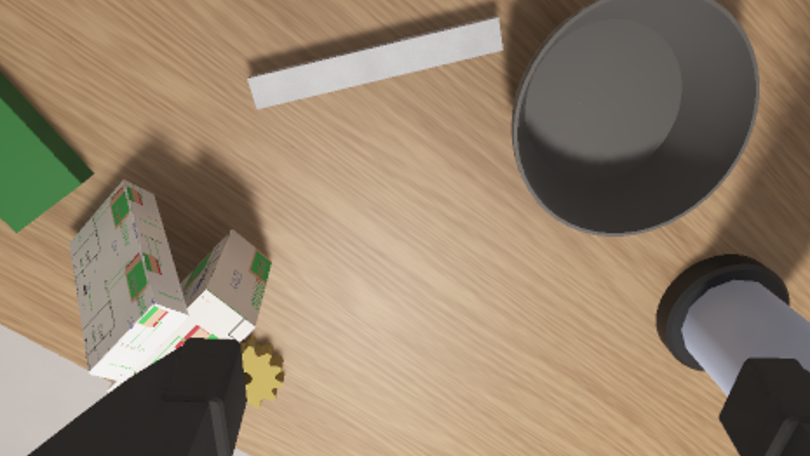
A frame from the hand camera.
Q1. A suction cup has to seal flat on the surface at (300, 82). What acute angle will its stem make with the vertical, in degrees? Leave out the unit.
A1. 0

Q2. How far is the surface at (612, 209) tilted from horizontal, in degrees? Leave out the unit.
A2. 71

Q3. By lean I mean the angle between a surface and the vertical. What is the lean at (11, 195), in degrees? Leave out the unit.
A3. 90

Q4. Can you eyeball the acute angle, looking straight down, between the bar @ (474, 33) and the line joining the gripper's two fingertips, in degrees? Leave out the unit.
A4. 15

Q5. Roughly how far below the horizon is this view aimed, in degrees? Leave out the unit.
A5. 68

